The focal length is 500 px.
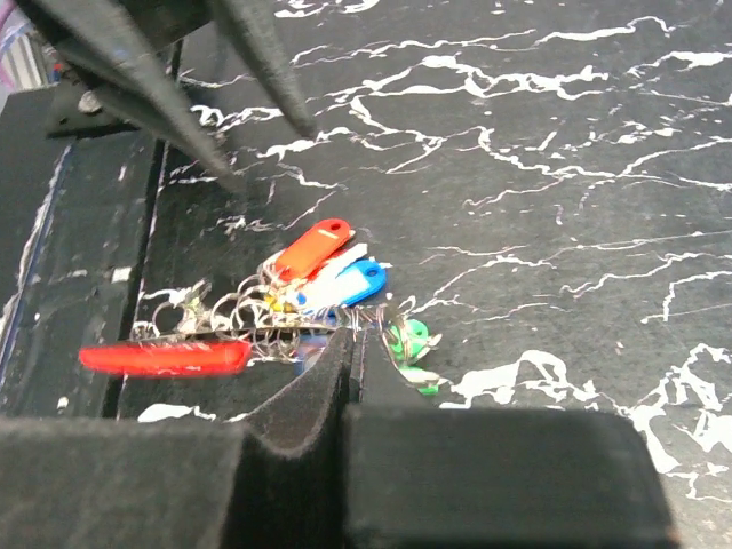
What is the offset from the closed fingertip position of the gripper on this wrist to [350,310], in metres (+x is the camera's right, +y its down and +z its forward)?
(-0.005, -0.001, 0.101)

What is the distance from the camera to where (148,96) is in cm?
15.6

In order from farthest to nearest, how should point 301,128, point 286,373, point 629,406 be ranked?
point 286,373 → point 629,406 → point 301,128

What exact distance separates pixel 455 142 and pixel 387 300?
111 millimetres

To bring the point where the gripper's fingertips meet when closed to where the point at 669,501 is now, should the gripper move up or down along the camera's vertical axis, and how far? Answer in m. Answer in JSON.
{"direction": "down", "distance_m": 0.072}

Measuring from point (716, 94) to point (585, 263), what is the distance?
0.478 feet

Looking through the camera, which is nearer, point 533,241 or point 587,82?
point 533,241

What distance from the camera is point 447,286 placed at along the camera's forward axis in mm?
252

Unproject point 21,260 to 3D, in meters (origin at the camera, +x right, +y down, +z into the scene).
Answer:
(-0.205, -0.008, 0.299)

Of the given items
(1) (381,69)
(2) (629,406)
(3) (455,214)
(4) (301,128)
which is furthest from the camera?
(1) (381,69)

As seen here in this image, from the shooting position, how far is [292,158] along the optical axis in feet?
1.012

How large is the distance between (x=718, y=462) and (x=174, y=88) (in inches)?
9.76

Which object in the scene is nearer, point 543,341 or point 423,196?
point 543,341

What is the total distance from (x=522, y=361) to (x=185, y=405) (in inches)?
6.37

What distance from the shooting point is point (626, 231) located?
0.252m

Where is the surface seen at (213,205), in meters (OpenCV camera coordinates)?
(-0.091, -0.041, 0.299)

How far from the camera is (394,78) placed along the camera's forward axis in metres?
0.330

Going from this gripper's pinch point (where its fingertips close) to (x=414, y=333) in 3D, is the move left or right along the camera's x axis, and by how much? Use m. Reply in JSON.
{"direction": "right", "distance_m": 0.026}

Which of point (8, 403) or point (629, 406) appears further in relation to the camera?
point (8, 403)

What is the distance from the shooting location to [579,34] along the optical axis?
1.067 feet

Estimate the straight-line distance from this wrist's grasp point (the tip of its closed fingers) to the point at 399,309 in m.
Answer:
0.102

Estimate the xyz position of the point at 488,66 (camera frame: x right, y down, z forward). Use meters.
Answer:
(0.081, -0.136, 0.322)

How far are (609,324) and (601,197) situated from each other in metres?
0.075

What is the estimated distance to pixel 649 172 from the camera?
0.267m

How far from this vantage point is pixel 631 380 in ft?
0.710

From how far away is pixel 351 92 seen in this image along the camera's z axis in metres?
0.329

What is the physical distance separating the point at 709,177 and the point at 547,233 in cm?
9.5
